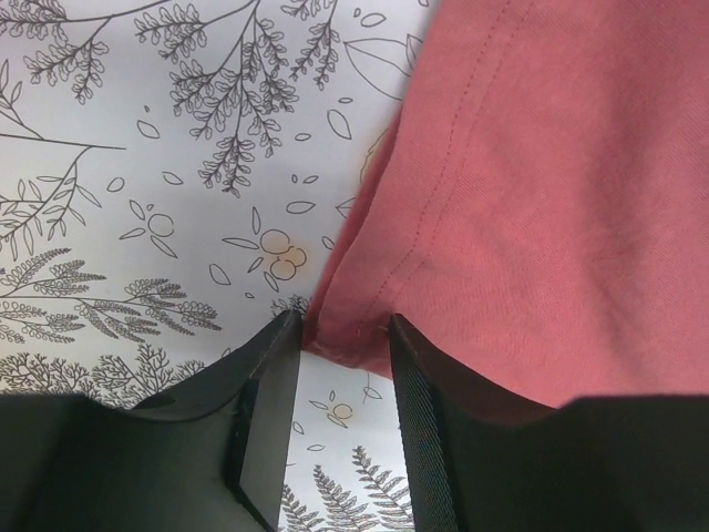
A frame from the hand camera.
From the viewpoint of this shot, is point (411,403) under 20 centimetres away?
a: Yes
b: No

a: Yes

What is the depth value of point (336,272)?
a: 14.3 centimetres
b: 9.5 centimetres

a: 14.3 centimetres

closer one? point (636,21) / point (108,338)
a: point (636,21)
b: point (108,338)

a: point (636,21)

Is point (681,254) at less than 20 centimetres from the camera?
a: No
b: Yes

b: Yes

Camera distance of point (343,59)?
a: 12.0 centimetres
b: 25.0 centimetres

a: 12.0 centimetres

Tell me how far into the scene point (604,203) sits, measured from the camera.
a: 13.3 centimetres
b: 60.0 centimetres
c: 28.2 centimetres

a: 13.3 centimetres

How far from point (336,272) is point (411,403)?
a: 5.8 centimetres
b: 2.7 centimetres

a: 5.8 centimetres

Can you measure point (343,59) to point (681,254)?
a: 12.1 centimetres
b: 6.0 centimetres
c: 24.1 centimetres

a: 12.1 centimetres

